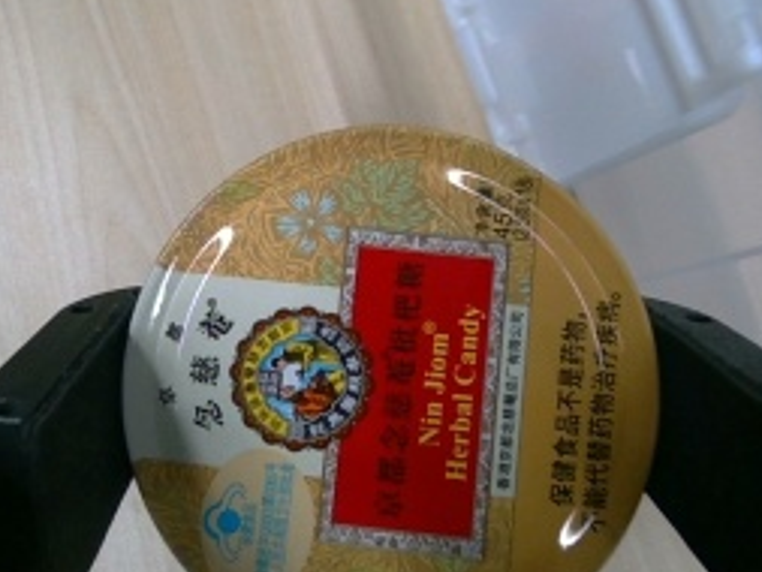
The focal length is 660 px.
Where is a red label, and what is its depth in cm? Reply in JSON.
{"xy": [408, 483], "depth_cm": 8.0}
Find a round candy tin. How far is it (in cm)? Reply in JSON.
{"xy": [390, 392], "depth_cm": 8.0}
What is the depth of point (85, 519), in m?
0.077
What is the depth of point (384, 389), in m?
0.080
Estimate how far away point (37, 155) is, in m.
0.204
